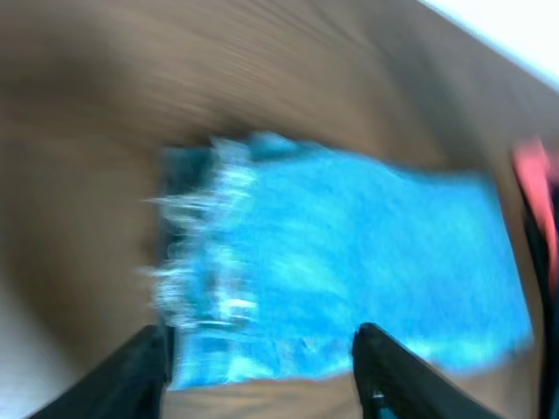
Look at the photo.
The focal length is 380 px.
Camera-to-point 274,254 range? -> 28.9 centimetres
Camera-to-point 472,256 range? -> 45.6 centimetres
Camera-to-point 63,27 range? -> 28.3 centimetres
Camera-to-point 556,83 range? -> 78.4 centimetres
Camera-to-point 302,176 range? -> 31.7 centimetres
